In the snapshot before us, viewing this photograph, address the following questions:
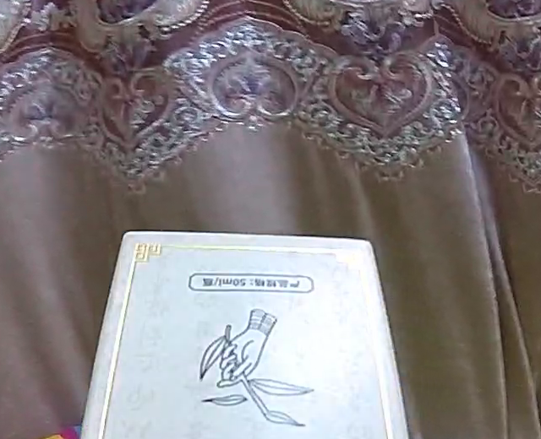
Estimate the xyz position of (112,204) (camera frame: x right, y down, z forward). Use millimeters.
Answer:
(-200, -22, 645)

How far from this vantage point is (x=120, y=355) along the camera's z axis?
0.084 m

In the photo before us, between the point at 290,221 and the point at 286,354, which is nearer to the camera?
the point at 286,354

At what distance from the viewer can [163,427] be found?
74 mm

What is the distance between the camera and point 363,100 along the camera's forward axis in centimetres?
60.3

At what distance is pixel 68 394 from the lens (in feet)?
2.256

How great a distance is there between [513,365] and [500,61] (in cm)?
40.1

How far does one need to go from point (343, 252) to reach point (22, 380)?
678mm

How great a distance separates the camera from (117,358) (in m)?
0.084

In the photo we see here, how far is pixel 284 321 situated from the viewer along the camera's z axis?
0.090 meters

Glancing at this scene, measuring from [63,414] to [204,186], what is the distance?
39.7cm

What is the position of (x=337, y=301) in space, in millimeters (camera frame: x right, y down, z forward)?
(12, 15, 95)

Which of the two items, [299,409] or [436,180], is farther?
[436,180]

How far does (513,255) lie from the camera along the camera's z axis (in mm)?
631

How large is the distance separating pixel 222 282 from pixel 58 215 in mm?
641

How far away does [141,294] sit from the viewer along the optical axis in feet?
0.307

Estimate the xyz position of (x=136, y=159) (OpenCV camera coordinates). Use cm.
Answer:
(-16.1, -7.6, 61.9)

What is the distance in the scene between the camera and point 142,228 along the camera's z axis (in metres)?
0.633

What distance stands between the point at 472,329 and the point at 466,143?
0.773ft

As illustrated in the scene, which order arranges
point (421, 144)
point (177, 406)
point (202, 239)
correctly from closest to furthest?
1. point (177, 406)
2. point (202, 239)
3. point (421, 144)

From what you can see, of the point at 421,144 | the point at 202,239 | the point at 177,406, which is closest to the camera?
the point at 177,406

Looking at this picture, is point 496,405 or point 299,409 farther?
point 496,405

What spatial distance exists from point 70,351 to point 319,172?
0.425m
